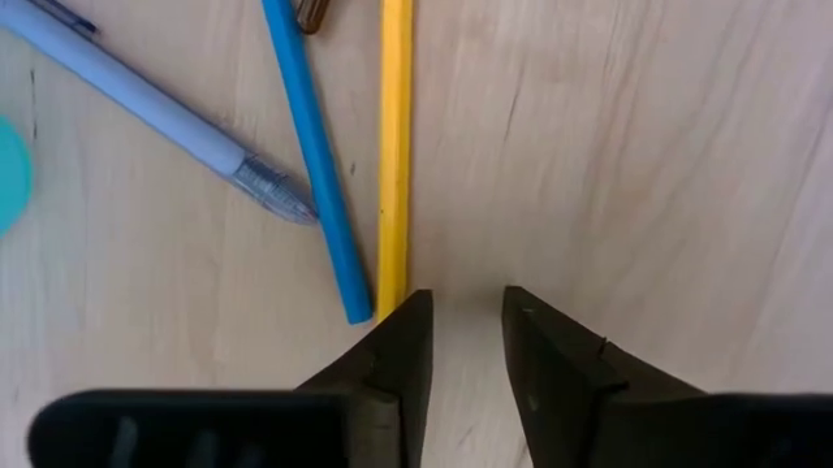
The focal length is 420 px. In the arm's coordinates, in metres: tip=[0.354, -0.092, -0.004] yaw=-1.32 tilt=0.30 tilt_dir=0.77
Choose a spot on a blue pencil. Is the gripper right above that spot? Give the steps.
Blue pencil: at (331, 207)
Where the gripper would land: (459, 311)
Gap right in the picture ≈ -0.032 m
Gap up in the picture ≈ 0.027 m
Picture right, in the arm's axes = (cos(yaw), sin(yaw)) = (cos(-1.32), sin(-1.32)) = (0.248, -0.969)
Picture up, in the arm's axes = (-sin(yaw), cos(yaw)) = (0.969, 0.248)
Move = gap right × picture right + gap up × picture up = -0.032 × (0.248, -0.969) + 0.027 × (0.969, 0.248) = (0.018, 0.038) m
New position = tip + move = (0.354, -0.092) + (0.018, 0.038) = (0.372, -0.054) m
Length of the move = √(0.018² + 0.038²) = 0.042 m
Lined up (within 0.02 m)? 0.042 ≥ 0.02, so no
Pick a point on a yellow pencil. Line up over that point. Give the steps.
Yellow pencil: at (388, 247)
Where the gripper would land: (459, 311)
Gap right in the picture ≈ -0.017 m
Gap up in the picture ≈ 0.017 m
Picture right, in the arm's axes = (cos(yaw), sin(yaw)) = (cos(-1.32), sin(-1.32)) = (0.248, -0.969)
Picture up, in the arm's axes = (-sin(yaw), cos(yaw)) = (0.969, 0.248)
Move = gap right × picture right + gap up × picture up = -0.017 × (0.248, -0.969) + 0.017 × (0.969, 0.248) = (0.012, 0.021) m
New position = tip + move = (0.354, -0.092) + (0.012, 0.021) = (0.366, -0.071) m
Length of the move = √(0.012² + 0.021²) = 0.024 m
Lined up to begin with (within 0.02 m)? 0.024 ≥ 0.02, so no
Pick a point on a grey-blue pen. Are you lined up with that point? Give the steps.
Grey-blue pen: at (44, 24)
Where the gripper would land: (459, 311)
Gap right in the picture ≈ -0.107 m
Gap up in the picture ≈ 0.075 m
Picture right, in the arm's axes = (cos(yaw), sin(yaw)) = (cos(-1.32), sin(-1.32)) = (0.248, -0.969)
Picture up, in the arm's axes = (-sin(yaw), cos(yaw)) = (0.969, 0.248)
Move = gap right × picture right + gap up × picture up = -0.107 × (0.248, -0.969) + 0.075 × (0.969, 0.248) = (0.046, 0.122) m
New position = tip + move = (0.354, -0.092) + (0.046, 0.122) = (0.400, 0.030) m
Length of the move = √(0.046² + 0.122²) = 0.130 m
Lined up (within 0.02 m)? 0.130 ≥ 0.02, so no
